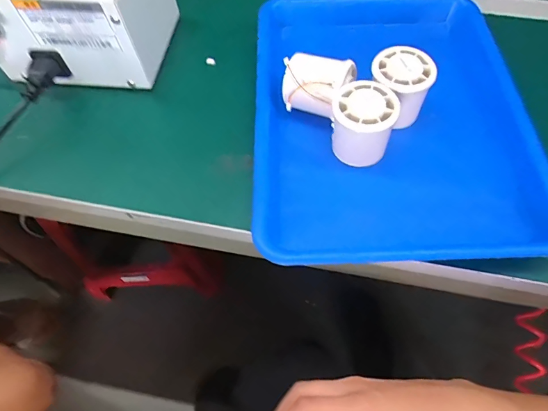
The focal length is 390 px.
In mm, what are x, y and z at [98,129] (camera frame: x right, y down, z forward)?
(-193, -84, 445)

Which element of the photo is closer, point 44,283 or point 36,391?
point 36,391

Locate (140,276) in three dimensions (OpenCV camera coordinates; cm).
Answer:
(-32.3, 17.3, 98.2)

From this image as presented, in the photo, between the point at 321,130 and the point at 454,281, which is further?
the point at 321,130

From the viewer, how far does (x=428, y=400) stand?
0.303m

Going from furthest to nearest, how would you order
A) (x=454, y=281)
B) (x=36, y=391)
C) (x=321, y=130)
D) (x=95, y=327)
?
(x=95, y=327) > (x=36, y=391) > (x=321, y=130) > (x=454, y=281)

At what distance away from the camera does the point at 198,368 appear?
3.685ft

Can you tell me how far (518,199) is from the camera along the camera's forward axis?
338mm

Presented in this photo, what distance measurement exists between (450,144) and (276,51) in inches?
8.53

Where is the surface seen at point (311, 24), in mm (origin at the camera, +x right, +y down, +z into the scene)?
(47, -223, 480)

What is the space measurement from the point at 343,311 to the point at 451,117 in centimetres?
66.2

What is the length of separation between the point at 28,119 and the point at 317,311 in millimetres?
751

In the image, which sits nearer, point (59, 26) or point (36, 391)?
point (59, 26)

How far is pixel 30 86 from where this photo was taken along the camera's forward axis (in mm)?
389

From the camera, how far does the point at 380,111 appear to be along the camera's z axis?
324 millimetres

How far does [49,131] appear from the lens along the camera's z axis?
1.431 ft

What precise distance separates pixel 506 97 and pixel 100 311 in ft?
3.476

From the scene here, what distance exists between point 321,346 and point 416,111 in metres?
0.785

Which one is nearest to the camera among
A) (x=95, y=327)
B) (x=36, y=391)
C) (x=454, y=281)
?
(x=454, y=281)

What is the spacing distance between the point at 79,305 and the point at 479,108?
3.417 ft

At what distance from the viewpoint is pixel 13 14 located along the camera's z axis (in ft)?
1.216

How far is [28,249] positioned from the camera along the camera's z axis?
0.955 m

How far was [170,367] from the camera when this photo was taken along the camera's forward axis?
1.129 metres
